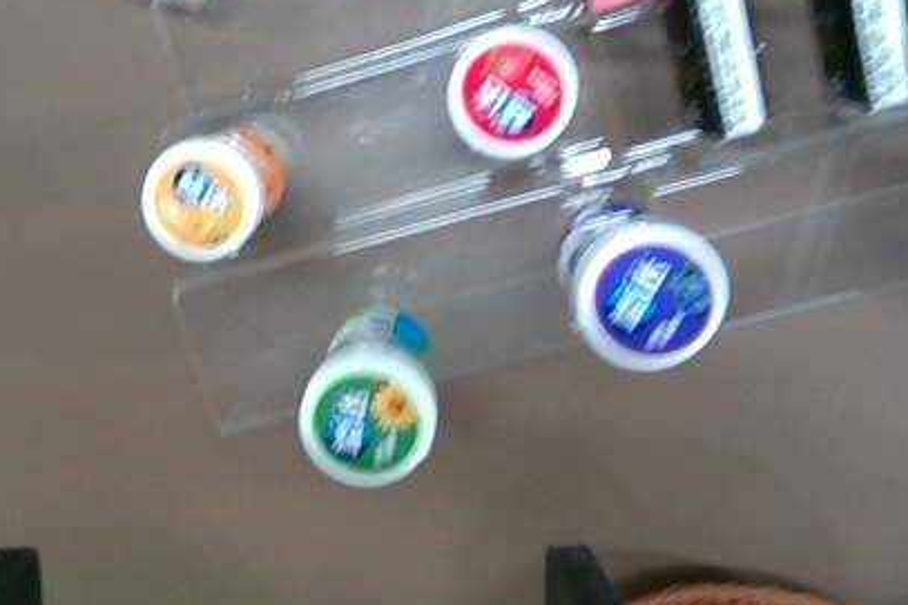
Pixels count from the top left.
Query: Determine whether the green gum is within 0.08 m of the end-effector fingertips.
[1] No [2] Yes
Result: [1]
